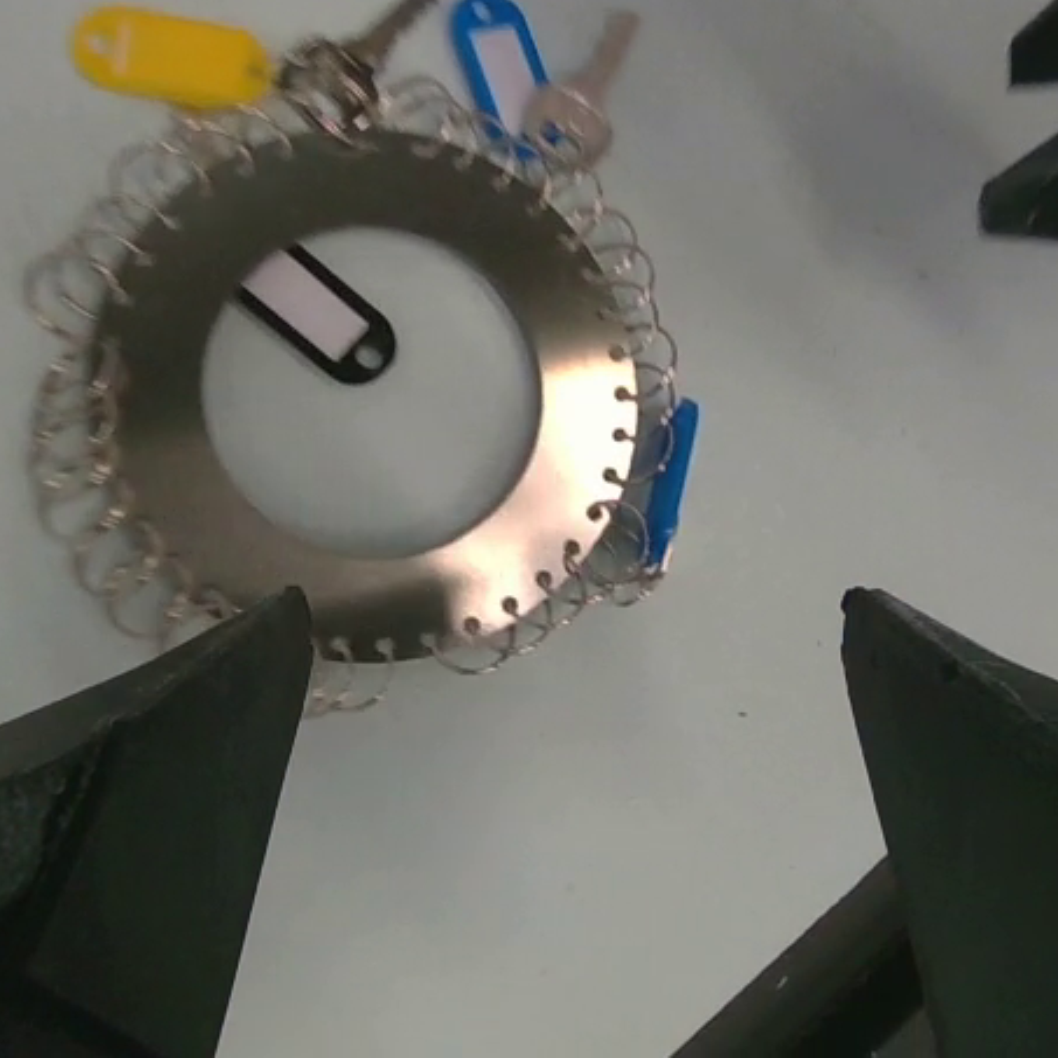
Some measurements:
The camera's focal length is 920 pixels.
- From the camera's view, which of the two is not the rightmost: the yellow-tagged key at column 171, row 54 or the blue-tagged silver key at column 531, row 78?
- The yellow-tagged key.
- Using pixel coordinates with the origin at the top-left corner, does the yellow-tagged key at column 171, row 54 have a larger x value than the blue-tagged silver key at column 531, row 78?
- No.
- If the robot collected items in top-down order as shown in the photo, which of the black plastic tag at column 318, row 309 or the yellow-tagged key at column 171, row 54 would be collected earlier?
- The yellow-tagged key.
